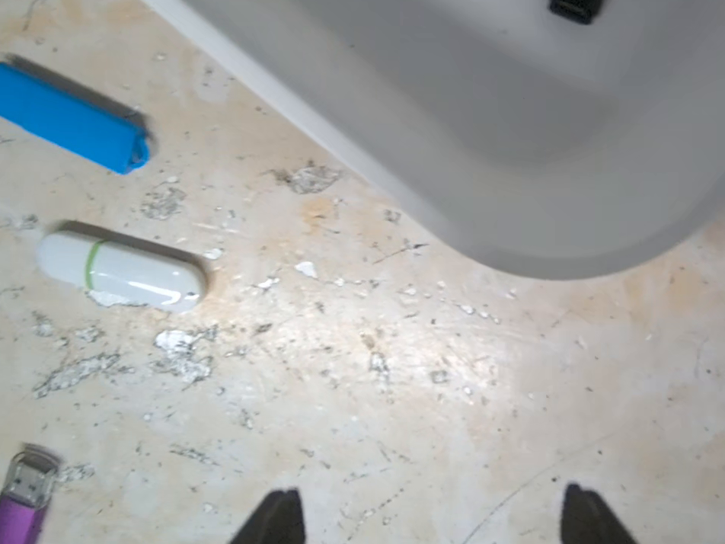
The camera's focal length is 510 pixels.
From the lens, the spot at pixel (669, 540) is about 0.211 m away.
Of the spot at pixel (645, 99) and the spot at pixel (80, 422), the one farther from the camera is the spot at pixel (80, 422).
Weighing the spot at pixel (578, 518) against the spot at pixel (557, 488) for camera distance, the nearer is the spot at pixel (578, 518).
